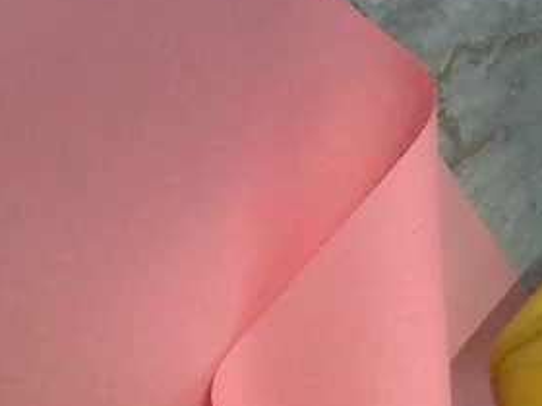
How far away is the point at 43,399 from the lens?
81 millimetres

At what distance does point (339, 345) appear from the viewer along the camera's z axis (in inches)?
4.37

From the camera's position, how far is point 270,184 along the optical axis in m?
0.11

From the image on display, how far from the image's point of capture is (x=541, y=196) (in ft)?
0.50

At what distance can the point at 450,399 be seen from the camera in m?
0.13

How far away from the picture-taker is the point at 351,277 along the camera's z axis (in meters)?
0.11

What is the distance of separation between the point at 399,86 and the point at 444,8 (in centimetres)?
2.1

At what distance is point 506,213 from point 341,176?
44mm

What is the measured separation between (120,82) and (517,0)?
0.09m

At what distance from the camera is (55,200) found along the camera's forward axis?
85mm

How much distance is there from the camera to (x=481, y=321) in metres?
0.14

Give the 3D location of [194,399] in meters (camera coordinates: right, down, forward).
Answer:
(-0.010, 0.025, 0.094)

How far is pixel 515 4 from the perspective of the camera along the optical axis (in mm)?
152

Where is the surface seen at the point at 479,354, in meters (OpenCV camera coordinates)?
(0.036, 0.027, 0.135)

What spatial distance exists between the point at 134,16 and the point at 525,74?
0.288ft

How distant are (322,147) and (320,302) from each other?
0.02 metres

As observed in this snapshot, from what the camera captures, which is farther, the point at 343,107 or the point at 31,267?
the point at 343,107

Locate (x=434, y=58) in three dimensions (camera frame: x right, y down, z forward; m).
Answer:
(0.028, -0.024, 0.134)

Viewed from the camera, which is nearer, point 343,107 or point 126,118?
point 126,118

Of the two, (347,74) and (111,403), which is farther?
(347,74)
